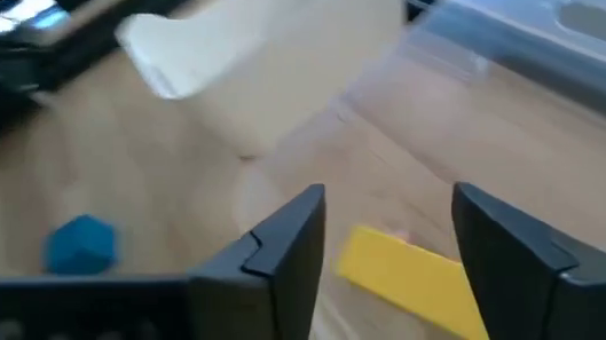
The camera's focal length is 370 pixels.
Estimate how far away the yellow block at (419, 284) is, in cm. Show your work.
True span ≈ 2.9 cm
Endpoints: (408, 309), (434, 255)
Span in the image = sqrt((434 - 408)^2 + (309 - 255)^2) = 60 px
Distance = focal length * true span / span in the image = 370 * 2.9 / 60 = 17.9 cm
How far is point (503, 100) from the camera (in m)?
0.25
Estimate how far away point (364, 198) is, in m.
0.24
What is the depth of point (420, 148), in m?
0.25
